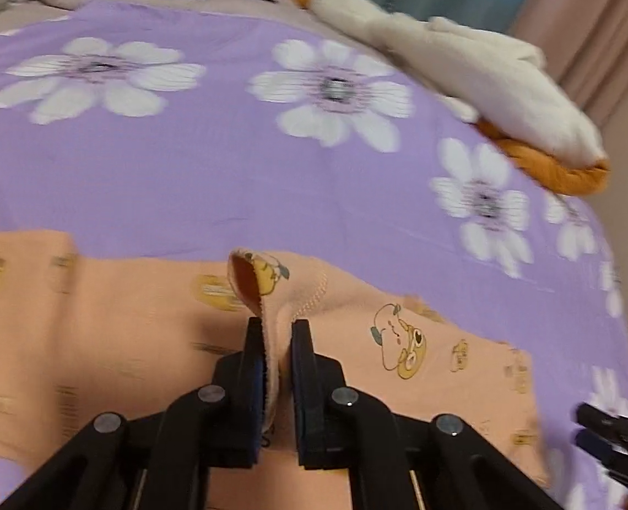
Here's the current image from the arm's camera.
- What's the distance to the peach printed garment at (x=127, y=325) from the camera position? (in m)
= 0.162
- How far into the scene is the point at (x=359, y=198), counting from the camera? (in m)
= 0.342
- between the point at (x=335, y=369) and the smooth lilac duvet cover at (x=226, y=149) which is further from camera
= smooth lilac duvet cover at (x=226, y=149)
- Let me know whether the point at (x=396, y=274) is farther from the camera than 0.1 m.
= yes
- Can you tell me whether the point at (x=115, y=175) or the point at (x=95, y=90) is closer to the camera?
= point at (x=115, y=175)
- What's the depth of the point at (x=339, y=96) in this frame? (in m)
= 0.436
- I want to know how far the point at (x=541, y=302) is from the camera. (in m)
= 0.409
